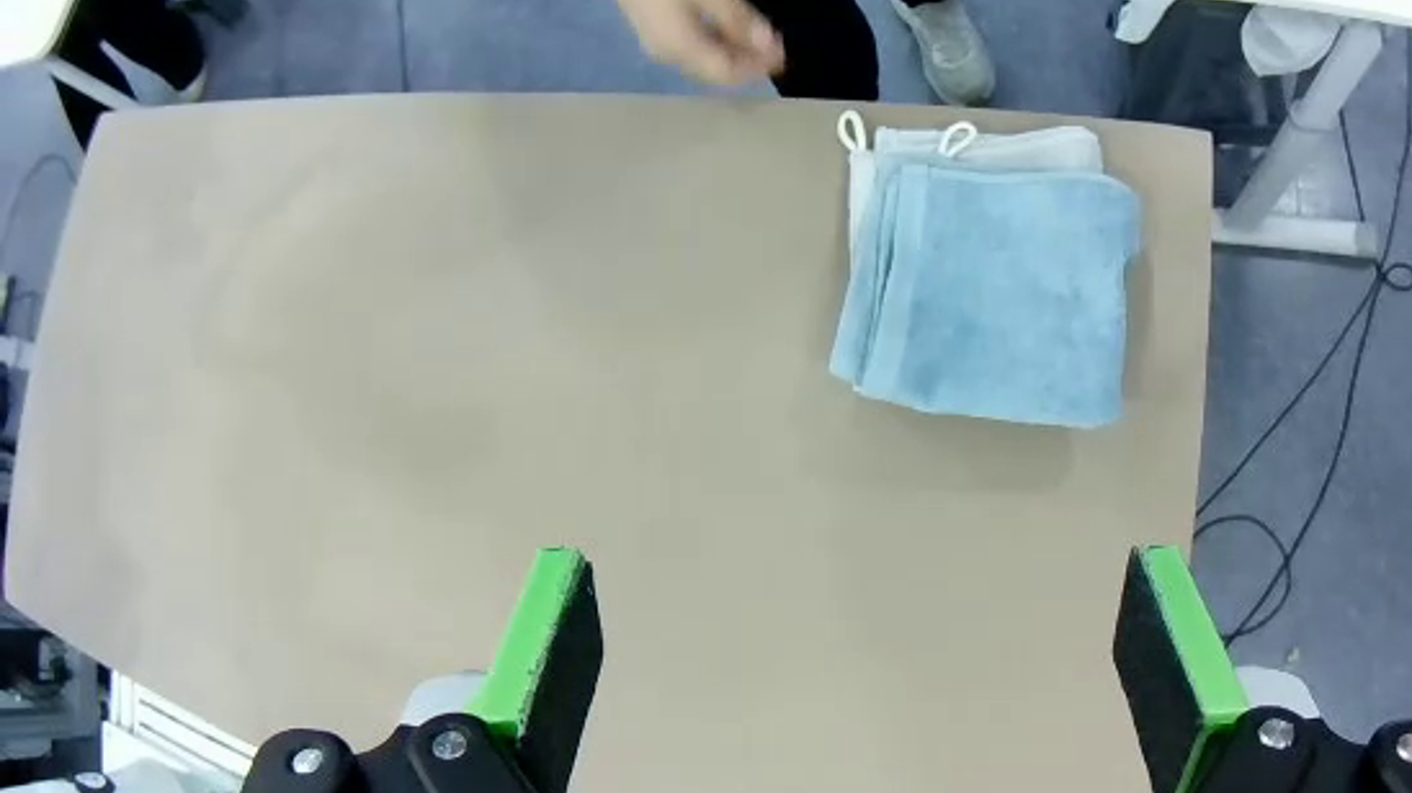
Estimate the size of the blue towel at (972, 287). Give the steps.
Real size ≈ 17.9 cm
Opposite edges: (851, 274), (1125, 305)
Apparent size = √((1125 - 851)² + (305 - 274)²) = 276 px
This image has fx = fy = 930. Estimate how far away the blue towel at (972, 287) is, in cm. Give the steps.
Distance from the camera = focal length × real size / apparent size = 930 × 17.9 / 276 = 60.3 cm
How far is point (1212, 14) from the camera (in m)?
1.137
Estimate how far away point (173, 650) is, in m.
0.689
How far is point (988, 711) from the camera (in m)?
0.570
